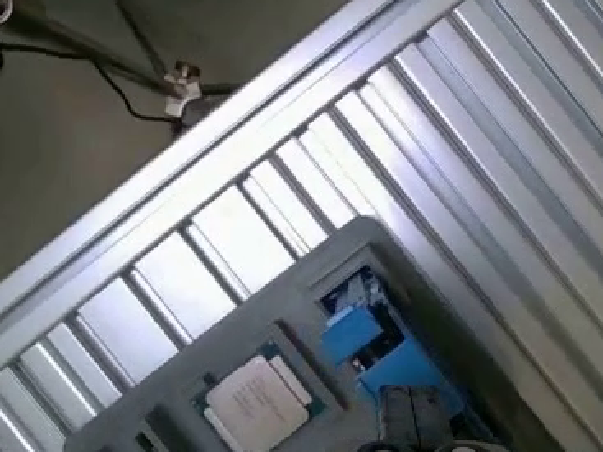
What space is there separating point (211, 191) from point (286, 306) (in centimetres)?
7.2

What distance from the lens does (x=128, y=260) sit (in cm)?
35.1

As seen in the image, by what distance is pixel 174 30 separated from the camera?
1.179 m

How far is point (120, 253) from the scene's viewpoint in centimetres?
35.1

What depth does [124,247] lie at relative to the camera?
1.151 ft

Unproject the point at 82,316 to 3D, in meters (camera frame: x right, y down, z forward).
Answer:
(-0.115, 0.048, 0.355)

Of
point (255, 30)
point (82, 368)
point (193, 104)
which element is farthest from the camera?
point (255, 30)

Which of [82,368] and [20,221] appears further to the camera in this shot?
[20,221]

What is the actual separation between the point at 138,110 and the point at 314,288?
3.135ft

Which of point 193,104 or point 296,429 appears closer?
point 296,429

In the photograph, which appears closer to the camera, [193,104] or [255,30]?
[193,104]

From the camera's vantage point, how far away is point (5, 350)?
0.359 metres

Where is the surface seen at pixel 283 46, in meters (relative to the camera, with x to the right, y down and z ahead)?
(-0.031, -0.322, 1.161)

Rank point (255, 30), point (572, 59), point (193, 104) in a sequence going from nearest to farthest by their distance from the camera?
point (572, 59)
point (193, 104)
point (255, 30)

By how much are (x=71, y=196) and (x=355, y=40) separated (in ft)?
3.223

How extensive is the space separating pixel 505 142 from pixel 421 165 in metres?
0.046

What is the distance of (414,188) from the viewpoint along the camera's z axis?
0.334 metres

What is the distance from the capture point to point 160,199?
1.146 ft

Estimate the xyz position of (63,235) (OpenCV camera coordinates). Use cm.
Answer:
(-12.5, 0.5, 35.3)

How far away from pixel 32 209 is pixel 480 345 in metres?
1.065

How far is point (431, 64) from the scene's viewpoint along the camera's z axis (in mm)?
335

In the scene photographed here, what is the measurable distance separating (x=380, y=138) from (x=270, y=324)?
4.38 inches

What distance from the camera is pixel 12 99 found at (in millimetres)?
1221
